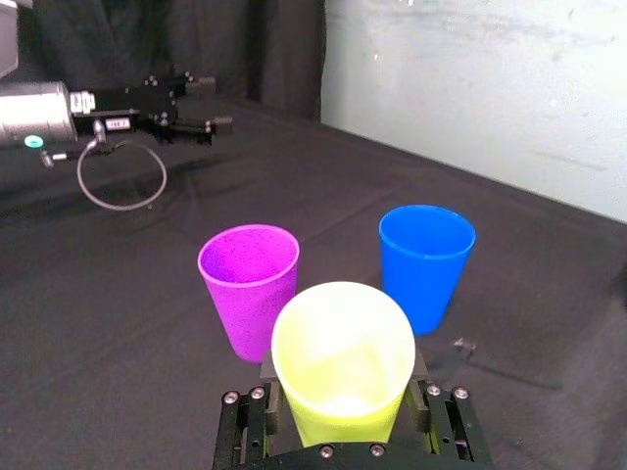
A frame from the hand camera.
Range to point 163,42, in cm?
78.5
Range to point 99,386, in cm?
26.1
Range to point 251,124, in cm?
70.6
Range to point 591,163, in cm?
63.5
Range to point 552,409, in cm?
24.1
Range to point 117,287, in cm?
34.4
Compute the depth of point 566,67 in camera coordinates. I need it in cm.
61.1
